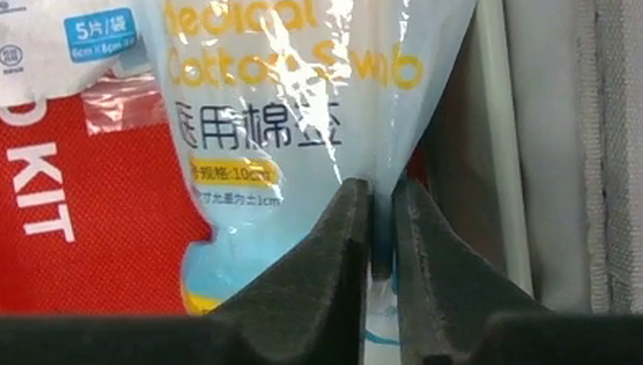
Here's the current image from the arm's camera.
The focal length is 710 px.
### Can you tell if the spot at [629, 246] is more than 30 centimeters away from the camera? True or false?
false

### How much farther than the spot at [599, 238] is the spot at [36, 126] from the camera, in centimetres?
5.3

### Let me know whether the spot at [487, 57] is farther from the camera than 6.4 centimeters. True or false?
true

